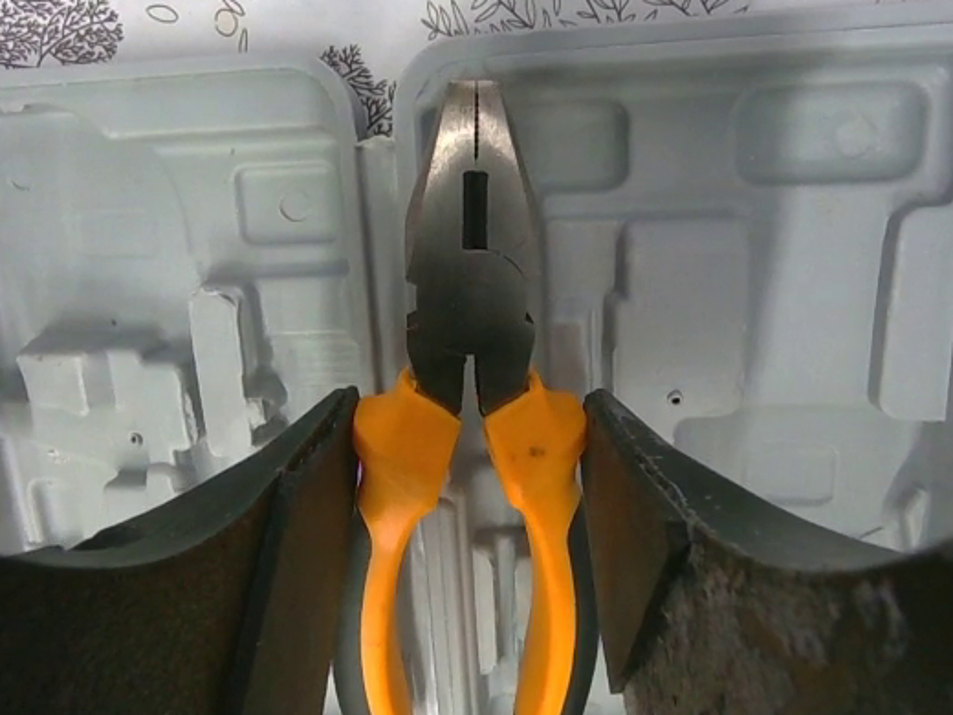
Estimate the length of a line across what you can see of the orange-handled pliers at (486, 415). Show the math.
Actual span ≈ 4.2 cm
Endpoints: (355, 419), (583, 413)
Apparent span = √((583 − 355)² + (419 − 413)²) = 228 px
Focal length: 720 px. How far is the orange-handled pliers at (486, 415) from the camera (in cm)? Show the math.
Depth = focal length × actual span / apparent span = 720 × 4.2 / 228 = 13.3 cm
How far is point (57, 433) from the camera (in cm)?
19.3
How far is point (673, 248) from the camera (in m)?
0.165
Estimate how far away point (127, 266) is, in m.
0.181
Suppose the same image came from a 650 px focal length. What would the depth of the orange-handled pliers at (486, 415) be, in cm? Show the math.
Depth = focal length × actual span / apparent span = 650 × 4.2 / 228 = 12.0 cm
